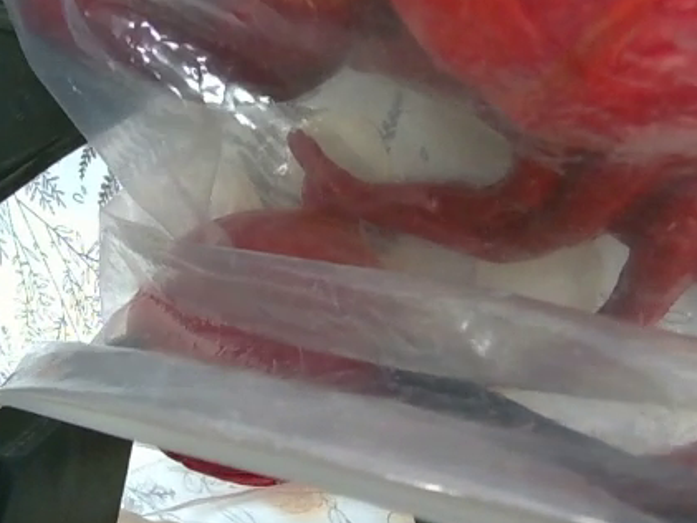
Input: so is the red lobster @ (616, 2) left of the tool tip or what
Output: nope
